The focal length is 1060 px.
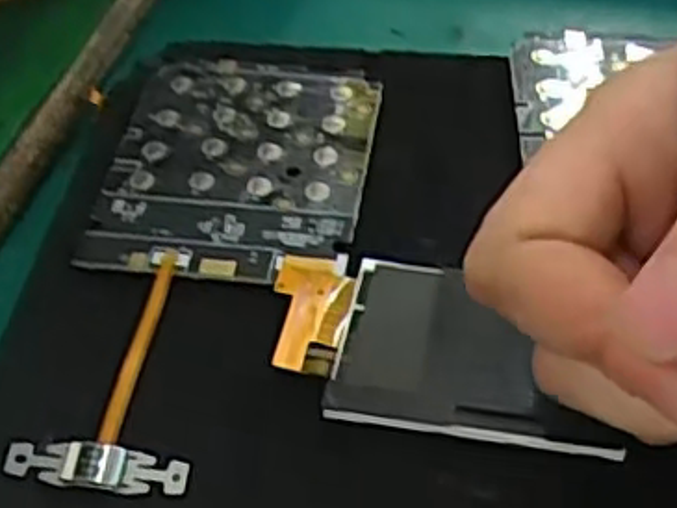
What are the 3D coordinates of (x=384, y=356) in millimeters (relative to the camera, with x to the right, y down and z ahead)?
(10, 22, 223)

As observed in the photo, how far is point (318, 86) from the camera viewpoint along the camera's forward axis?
0.283 m

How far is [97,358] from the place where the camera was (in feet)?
0.740

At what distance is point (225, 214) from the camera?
252 millimetres

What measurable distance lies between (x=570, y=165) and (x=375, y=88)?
0.379 ft

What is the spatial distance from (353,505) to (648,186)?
0.267 ft

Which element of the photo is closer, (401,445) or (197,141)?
(401,445)

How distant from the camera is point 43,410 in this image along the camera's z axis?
0.713ft

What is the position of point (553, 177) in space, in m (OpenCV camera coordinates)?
(0.036, -0.013, 0.174)

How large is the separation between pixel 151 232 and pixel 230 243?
1.9 centimetres

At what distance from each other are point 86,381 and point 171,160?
0.067 m

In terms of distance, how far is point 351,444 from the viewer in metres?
0.212

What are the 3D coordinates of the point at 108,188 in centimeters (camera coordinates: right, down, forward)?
(-5.6, -1.6, 26.1)

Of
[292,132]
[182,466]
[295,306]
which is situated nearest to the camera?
[182,466]

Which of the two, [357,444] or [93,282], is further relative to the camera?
[93,282]

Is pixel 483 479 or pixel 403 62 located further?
pixel 403 62

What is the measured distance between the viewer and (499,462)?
0.208 m

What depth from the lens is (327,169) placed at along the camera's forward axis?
0.862ft

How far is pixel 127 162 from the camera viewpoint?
267 mm

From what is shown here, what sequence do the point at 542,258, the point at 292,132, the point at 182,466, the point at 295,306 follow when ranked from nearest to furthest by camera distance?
the point at 542,258 < the point at 182,466 < the point at 295,306 < the point at 292,132

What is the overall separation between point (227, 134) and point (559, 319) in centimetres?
13.0

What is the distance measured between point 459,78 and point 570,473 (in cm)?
12.8

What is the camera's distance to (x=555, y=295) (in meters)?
0.167
